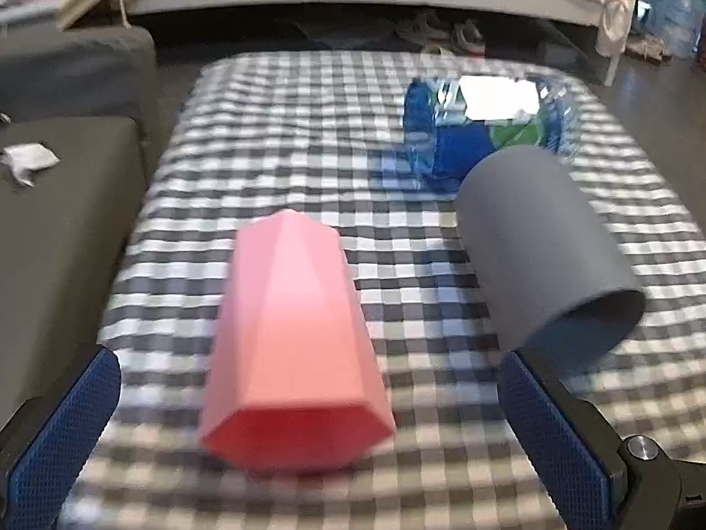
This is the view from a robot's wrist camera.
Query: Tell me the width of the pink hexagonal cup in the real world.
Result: 5.8 centimetres.
